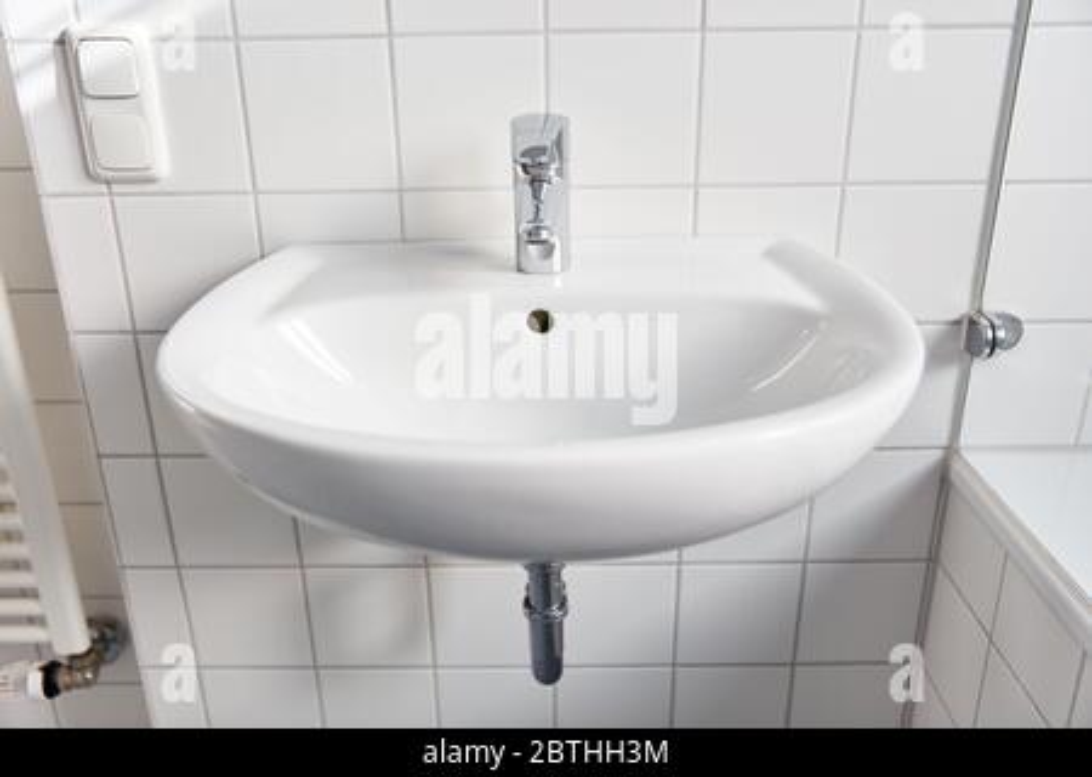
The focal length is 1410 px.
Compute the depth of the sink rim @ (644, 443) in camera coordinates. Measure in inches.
39 inches
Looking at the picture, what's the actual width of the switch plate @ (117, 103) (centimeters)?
8 centimeters
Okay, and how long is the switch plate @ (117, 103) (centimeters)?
15 centimeters
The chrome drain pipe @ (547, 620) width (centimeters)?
3 centimeters
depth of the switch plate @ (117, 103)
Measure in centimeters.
130 centimeters
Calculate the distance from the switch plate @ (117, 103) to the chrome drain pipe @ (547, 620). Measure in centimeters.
62 centimeters
